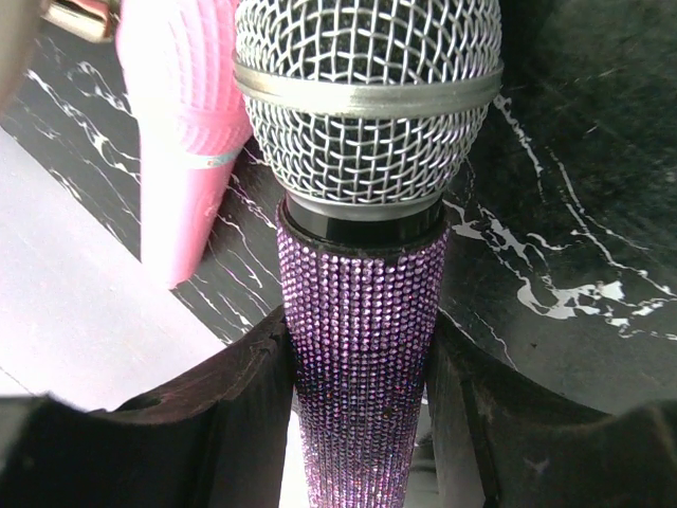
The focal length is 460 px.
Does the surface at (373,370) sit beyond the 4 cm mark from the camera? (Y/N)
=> Y.
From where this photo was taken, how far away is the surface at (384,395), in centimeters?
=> 11.0 cm.
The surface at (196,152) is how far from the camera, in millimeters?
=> 147 mm.
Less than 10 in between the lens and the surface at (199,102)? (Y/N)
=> Y.
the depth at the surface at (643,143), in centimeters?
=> 9.2 cm.
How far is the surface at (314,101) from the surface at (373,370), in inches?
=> 2.5 in.
